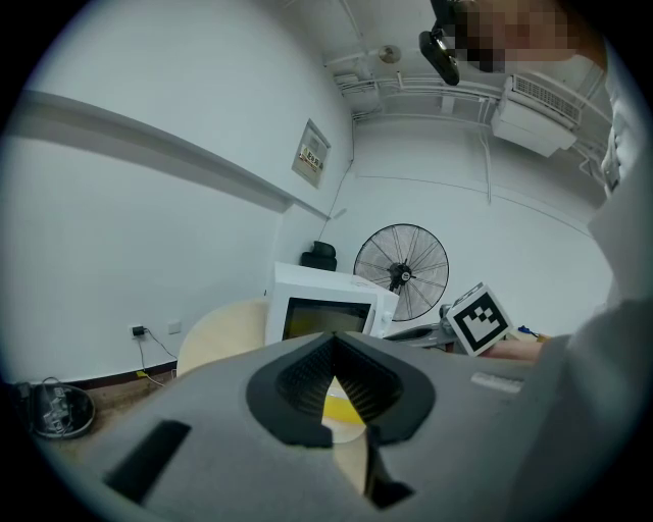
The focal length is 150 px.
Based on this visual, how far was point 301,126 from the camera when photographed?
107.2 centimetres

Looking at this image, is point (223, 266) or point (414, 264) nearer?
point (223, 266)

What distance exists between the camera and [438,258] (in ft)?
3.505

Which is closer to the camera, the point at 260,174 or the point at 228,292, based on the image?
the point at 260,174

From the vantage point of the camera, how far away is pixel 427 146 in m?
1.447

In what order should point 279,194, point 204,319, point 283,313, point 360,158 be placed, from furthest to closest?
point 360,158
point 279,194
point 204,319
point 283,313

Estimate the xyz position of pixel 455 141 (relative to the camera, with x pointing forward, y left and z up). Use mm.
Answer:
(1285, -1530, 1446)

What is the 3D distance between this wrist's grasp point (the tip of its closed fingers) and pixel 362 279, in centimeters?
60.7

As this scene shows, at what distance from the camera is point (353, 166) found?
1.855 meters

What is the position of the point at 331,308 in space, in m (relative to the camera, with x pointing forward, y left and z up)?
(0.441, -0.003, -0.145)

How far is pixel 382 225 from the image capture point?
5.517 ft

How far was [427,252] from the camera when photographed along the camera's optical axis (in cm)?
110.5

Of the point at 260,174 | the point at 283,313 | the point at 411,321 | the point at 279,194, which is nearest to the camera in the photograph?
the point at 283,313

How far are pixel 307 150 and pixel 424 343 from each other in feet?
5.334

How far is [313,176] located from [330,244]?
2.715ft

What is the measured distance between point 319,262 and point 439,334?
1542mm

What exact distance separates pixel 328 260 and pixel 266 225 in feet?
2.597

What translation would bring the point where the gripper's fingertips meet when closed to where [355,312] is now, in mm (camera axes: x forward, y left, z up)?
(367, -74, -119)

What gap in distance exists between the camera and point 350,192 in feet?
6.110

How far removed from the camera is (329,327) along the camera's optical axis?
0.454 m

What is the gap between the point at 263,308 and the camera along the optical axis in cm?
71.4

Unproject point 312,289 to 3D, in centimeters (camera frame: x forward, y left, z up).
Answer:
(40.6, 4.7, -8.0)

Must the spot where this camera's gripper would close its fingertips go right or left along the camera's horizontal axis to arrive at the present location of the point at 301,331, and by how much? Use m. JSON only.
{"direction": "left", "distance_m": 0.092}

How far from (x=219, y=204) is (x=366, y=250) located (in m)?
1.089

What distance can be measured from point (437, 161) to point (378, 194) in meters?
0.833

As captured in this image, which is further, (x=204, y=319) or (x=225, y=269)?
(x=225, y=269)

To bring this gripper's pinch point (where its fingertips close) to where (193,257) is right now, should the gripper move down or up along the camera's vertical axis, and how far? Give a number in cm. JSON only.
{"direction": "up", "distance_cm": 6.4}
